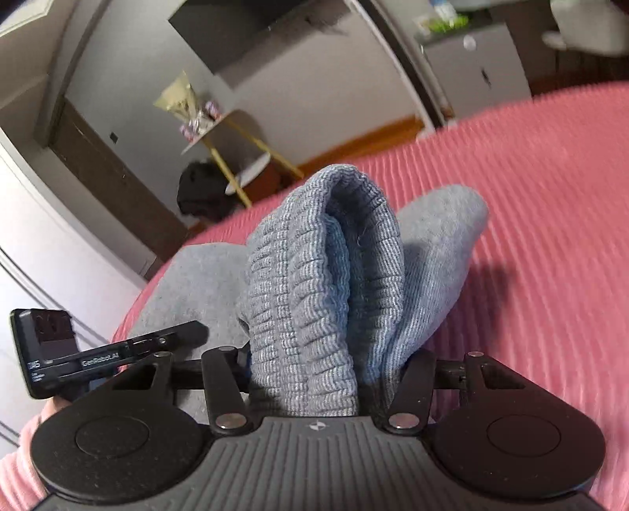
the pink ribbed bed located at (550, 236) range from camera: 0.220 m.
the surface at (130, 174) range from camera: 2.502 m.
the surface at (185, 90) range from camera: 1.554 m.
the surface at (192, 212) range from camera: 2.067 m.
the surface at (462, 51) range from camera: 0.901 m.
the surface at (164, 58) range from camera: 1.549 m.
